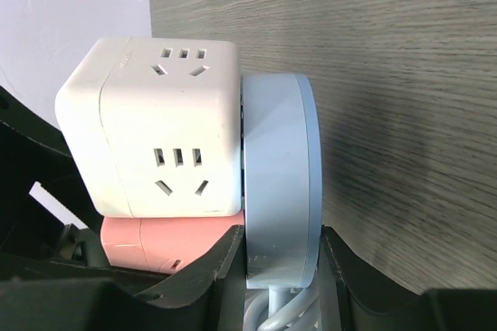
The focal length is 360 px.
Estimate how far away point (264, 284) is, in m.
0.144
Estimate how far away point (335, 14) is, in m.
0.188
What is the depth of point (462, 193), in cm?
13.7
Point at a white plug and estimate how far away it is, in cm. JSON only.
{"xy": [148, 108], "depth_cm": 10.8}
